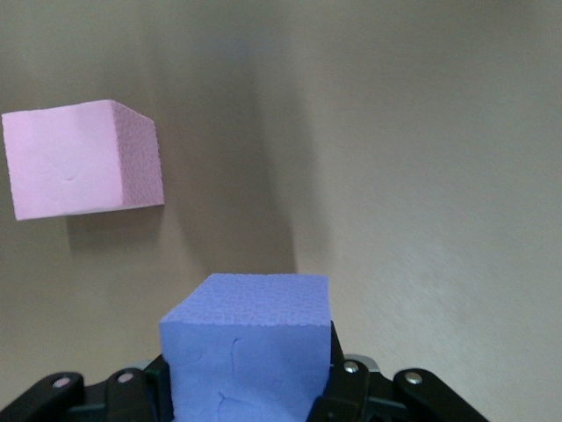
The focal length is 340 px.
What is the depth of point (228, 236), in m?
0.239
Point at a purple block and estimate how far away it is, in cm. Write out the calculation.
Location: (247, 340)
Edge pixels: (162, 348), (329, 348)
Size in pixels = 329 − 162 = 167 px
True size ≈ 5.5 cm
Distance from the camera = focal length × true size ÷ size in pixels = 340 × 5.5 ÷ 167 = 11.2 cm
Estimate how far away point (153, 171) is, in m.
0.230
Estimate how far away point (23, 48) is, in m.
0.253
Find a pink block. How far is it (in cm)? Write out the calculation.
Location: (82, 158)
Edge pixels: (75, 104), (90, 211)
Size in pixels = √((90 − 75)² + (211 − 104)²) = 108 px
True size ≈ 5.9 cm
Distance from the camera = focal length × true size ÷ size in pixels = 340 × 5.9 ÷ 108 = 18.6 cm
